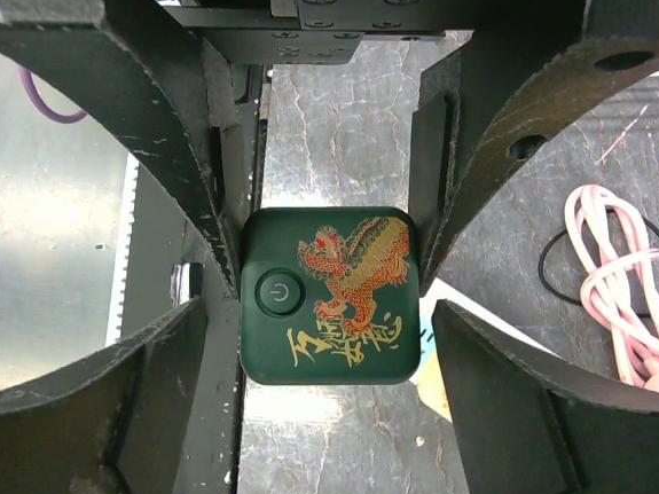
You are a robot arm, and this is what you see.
how much behind the point at 429,337 is the point at 187,276
Give it in inches. Just the number.

2.2

In terms of distance to the camera, which is greater: the point at 303,259 or the point at 468,412?

point at 303,259

Farther one, the point at 148,431 or the point at 92,347?

point at 92,347

Q: distance between the point at 92,347 and the point at 429,337 (inches)? Just the number.

11.9

What is the distance between the camera and the point at 353,31 (inches)? Just the number.

4.1

How long would a straight line from the point at 468,412 to the point at 148,431 be (inches)? Just the number.

3.1

